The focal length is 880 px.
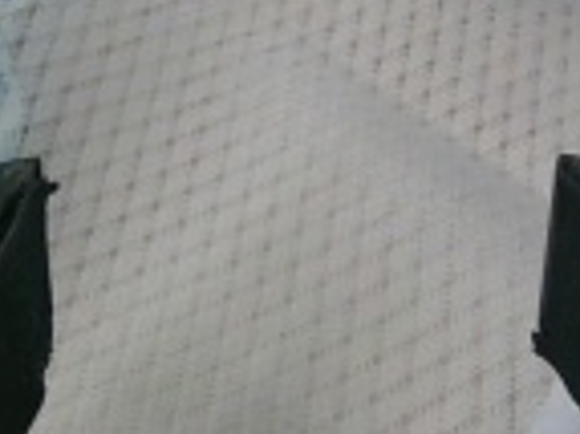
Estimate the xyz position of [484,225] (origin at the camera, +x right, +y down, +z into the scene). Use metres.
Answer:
(0.041, 0.001, 0.193)

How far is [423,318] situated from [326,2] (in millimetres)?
85

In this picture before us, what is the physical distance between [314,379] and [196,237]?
3.8 centimetres

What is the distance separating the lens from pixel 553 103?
21.1 cm

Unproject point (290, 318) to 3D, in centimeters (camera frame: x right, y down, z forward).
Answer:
(0.0, 2.0, 17.7)

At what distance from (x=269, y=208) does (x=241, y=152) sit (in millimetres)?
15

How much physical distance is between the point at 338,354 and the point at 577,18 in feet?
0.369

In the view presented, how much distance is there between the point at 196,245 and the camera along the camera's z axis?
0.182 metres

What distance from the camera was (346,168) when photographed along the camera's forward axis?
196 millimetres

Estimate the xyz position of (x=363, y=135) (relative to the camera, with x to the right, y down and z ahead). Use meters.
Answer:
(0.016, -0.019, 0.201)

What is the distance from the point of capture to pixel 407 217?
19.1 centimetres

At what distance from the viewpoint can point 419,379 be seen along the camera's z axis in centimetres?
17.4

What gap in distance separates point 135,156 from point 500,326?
8.4 centimetres

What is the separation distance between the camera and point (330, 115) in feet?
0.664

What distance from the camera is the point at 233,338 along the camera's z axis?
174 mm

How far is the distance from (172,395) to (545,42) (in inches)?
4.98

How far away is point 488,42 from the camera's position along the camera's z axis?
0.218 metres

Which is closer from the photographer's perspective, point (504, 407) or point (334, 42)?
point (504, 407)

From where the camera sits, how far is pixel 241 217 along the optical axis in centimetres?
18.7
